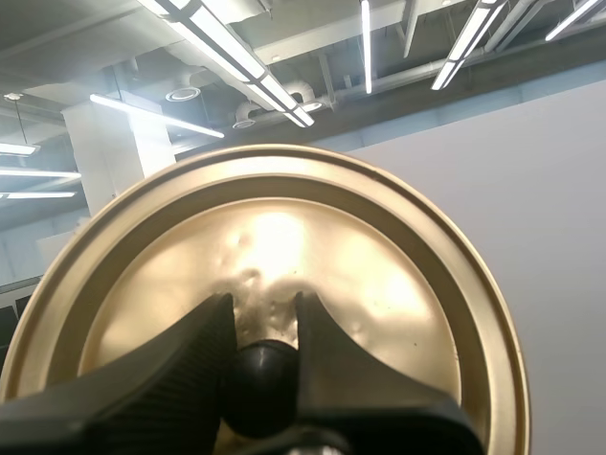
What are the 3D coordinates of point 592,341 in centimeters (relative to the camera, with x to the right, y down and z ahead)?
(33.3, 13.1, 41.8)

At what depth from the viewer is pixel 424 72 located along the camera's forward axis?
4.188m

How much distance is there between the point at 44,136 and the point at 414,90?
408.3 centimetres

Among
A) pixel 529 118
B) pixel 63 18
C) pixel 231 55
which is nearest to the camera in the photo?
pixel 529 118

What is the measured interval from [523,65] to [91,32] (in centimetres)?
430.4

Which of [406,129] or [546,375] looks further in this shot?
[406,129]

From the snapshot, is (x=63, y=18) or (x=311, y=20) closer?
(x=63, y=18)

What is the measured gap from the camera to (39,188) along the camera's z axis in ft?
13.971

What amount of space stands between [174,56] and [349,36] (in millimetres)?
1518

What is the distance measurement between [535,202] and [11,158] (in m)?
4.778

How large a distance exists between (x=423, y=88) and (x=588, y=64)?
175.4 cm

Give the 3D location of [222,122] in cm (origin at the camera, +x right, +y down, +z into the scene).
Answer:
(-93.7, -123.1, 435.7)

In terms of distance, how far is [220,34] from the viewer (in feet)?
7.561

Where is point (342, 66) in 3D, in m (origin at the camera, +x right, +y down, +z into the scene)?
(0.426, -1.745, 4.011)

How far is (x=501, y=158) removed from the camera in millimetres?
408

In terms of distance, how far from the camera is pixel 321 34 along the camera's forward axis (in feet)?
10.060

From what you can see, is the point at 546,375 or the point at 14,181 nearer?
the point at 546,375

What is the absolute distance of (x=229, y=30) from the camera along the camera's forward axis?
236.0cm

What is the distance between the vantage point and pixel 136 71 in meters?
3.285

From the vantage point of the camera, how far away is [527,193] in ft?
1.338

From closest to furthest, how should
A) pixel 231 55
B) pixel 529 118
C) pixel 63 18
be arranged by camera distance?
1. pixel 529 118
2. pixel 63 18
3. pixel 231 55

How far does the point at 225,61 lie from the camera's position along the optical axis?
2642 mm

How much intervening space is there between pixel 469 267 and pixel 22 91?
3.507 m
